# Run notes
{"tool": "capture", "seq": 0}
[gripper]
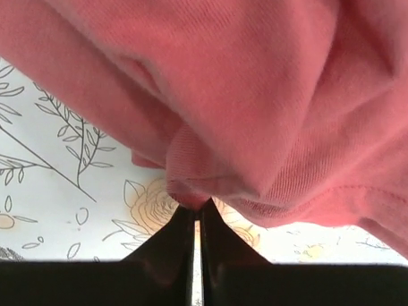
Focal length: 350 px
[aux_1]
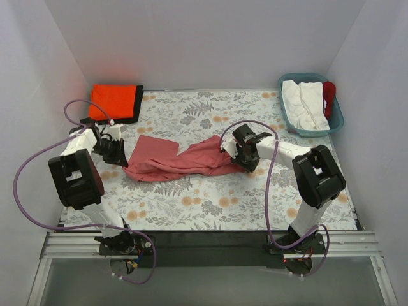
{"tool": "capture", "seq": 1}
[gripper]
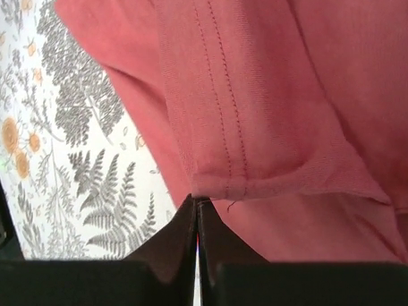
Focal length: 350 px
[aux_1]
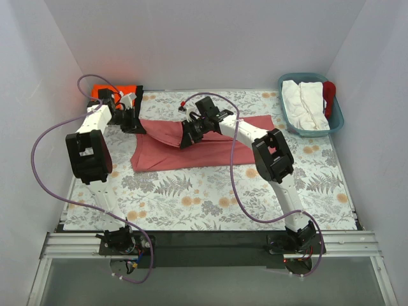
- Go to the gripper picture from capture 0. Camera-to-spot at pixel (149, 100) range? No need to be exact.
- Around 10 cm
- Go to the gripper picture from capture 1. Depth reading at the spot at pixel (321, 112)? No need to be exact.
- Around 15 cm
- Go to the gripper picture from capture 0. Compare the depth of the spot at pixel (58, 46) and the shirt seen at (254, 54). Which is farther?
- The spot at pixel (58, 46)
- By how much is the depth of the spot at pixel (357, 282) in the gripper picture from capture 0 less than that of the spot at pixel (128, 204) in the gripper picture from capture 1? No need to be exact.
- 24 cm
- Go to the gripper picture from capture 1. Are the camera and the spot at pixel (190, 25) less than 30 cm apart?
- Yes
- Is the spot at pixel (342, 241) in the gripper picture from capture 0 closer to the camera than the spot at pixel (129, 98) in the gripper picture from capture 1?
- Yes
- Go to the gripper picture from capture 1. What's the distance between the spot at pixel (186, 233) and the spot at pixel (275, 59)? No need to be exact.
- Around 9 cm
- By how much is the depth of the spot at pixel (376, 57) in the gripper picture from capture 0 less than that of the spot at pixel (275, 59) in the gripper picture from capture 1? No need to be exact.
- 8 cm
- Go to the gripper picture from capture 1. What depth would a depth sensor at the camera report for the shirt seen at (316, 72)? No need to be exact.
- Around 17 cm
